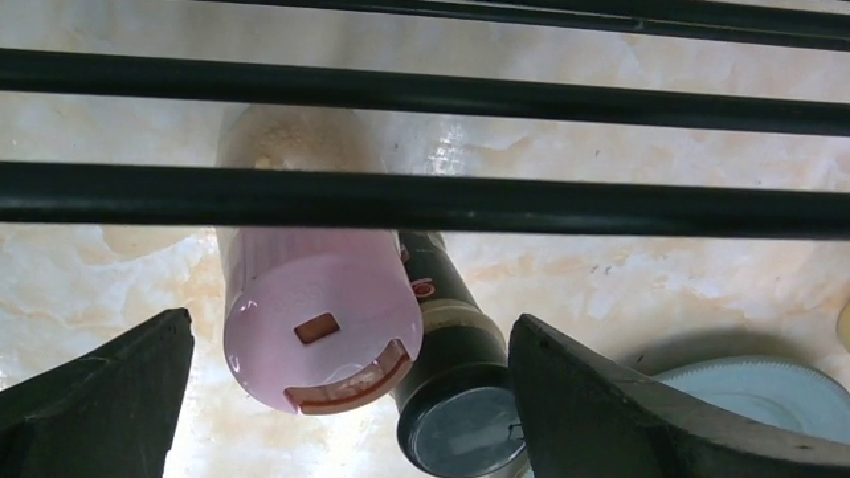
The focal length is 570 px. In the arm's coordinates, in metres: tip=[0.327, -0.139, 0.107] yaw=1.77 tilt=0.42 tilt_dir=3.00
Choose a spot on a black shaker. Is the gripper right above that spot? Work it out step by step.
Black shaker: pixel (461, 440)
Going straight down, the gripper lands at: (344, 328)
Offset right in the image ≈ 0.030 m
Offset up in the image ≈ -0.032 m
Image right, in the arm's axes = (cos(yaw), sin(yaw)) = (cos(1.77), sin(1.77)) = (-0.198, 0.980)
Image up, in the arm's axes = (-sin(yaw), cos(yaw)) = (-0.980, -0.198)
Move = offset right × image right + offset up × image up = 0.030 × (-0.198, 0.980) + (-0.032) × (-0.980, -0.198) = (0.025, 0.036) m
Target = tip + move = (0.327, -0.139) + (0.025, 0.036) = (0.352, -0.103) m
Distance to move = √(0.025² + 0.036²) = 0.044 m
Lined up (within 0.02 m)? 0.044 ≥ 0.02, so no
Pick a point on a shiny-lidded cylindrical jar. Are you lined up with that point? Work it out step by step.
Shiny-lidded cylindrical jar: pixel (321, 336)
Going straight down, the gripper lands at: (344, 328)
Offset right in the image ≈ -0.008 m
Offset up in the image ≈ 0.009 m
Image right, in the arm's axes = (cos(yaw), sin(yaw)) = (cos(1.77), sin(1.77)) = (-0.198, 0.980)
Image up, in the arm's axes = (-sin(yaw), cos(yaw)) = (-0.980, -0.198)
Move = offset right × image right + offset up × image up = -0.008 × (-0.198, 0.980) + 0.009 × (-0.980, -0.198) = (-0.007, -0.010) m
Target = tip + move = (0.327, -0.139) + (-0.007, -0.010) = (0.320, -0.149) m
Distance to move = √((-0.007)² + (-0.010)²) = 0.012 m
Lined up (within 0.02 m)? 0.012 < 0.02, so yes
